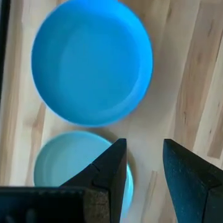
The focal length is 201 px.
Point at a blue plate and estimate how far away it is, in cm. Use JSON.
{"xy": [92, 62], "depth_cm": 33.6}
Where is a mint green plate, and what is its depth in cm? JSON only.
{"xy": [72, 163], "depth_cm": 36.9}
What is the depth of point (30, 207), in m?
0.036
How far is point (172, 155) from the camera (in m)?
0.088
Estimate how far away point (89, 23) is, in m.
0.324
